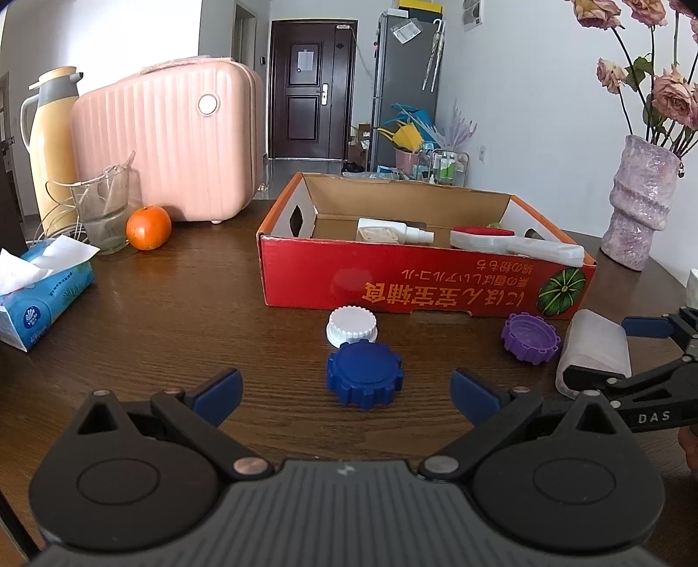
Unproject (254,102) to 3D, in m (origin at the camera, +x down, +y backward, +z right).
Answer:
(-0.267, -0.395, -0.133)

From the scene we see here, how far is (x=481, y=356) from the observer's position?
0.250m

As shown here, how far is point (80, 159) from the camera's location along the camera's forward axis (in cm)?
34.3

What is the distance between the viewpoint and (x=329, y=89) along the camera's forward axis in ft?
12.630

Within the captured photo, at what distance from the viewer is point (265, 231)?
258 millimetres

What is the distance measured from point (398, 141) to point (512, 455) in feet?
8.842

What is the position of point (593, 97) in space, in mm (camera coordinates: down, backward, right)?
(-617, -675, 784)

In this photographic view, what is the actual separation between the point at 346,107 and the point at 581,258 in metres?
4.552

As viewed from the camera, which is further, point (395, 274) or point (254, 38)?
point (254, 38)

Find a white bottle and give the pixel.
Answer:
(392, 231)

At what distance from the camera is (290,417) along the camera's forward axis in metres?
0.195

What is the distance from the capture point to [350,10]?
123.67 inches

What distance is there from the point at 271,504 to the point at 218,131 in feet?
1.381

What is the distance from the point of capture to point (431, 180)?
186.7 cm

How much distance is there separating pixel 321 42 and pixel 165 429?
4790mm

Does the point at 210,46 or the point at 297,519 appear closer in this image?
the point at 297,519

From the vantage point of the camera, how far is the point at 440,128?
2.408m

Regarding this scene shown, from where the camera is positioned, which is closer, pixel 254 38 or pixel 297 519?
pixel 297 519
